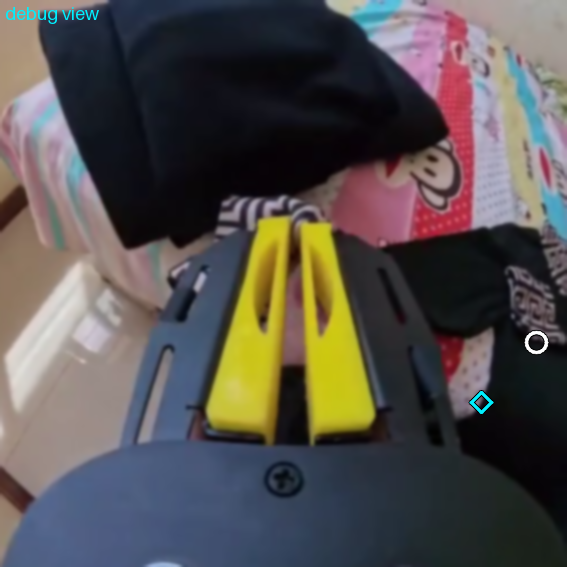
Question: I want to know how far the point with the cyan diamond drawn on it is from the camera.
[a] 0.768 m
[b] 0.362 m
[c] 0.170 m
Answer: b

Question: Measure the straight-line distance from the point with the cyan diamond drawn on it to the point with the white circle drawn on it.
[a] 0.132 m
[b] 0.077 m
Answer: a

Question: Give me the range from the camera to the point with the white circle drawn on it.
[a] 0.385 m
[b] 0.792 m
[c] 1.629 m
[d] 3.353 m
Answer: a

